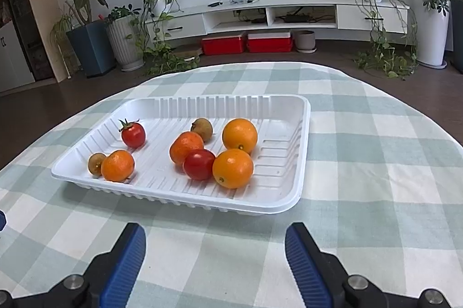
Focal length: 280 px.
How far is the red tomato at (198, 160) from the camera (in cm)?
25.4
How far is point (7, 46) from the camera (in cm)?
274.8
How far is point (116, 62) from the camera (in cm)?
270.0
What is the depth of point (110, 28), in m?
2.310
